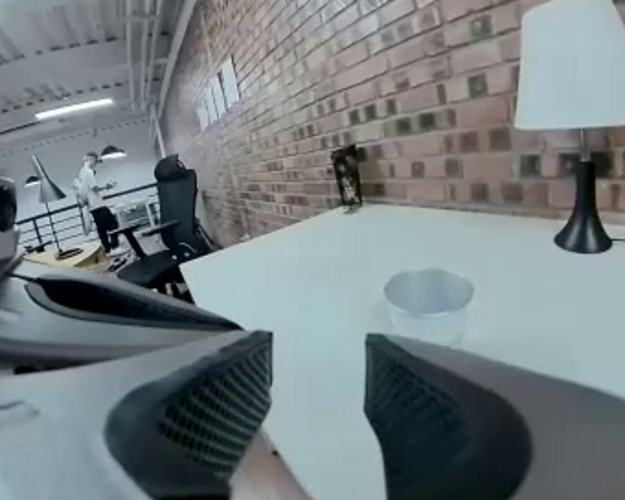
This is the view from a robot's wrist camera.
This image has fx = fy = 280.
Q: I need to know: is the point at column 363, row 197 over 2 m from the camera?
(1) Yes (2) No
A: 2
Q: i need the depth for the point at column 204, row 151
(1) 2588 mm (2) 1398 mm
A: 1
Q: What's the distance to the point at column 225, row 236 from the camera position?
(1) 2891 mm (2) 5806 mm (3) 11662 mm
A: 1
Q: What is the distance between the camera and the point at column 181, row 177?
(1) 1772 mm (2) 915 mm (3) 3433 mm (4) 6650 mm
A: 1
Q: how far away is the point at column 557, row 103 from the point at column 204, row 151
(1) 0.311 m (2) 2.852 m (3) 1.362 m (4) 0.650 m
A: 2
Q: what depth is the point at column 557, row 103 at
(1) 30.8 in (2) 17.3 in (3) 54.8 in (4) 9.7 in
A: 4
